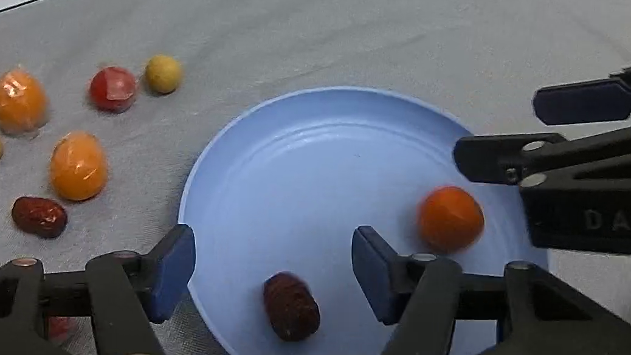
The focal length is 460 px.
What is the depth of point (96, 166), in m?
0.239
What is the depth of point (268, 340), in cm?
19.1
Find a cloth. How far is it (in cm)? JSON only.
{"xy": [350, 36], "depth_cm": 36.6}
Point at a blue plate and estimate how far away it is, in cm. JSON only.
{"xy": [289, 144], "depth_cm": 27.4}
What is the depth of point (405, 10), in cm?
40.1
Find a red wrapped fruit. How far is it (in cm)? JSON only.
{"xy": [113, 89], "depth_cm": 28.6}
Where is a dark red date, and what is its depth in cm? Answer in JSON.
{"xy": [290, 306], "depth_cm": 18.9}
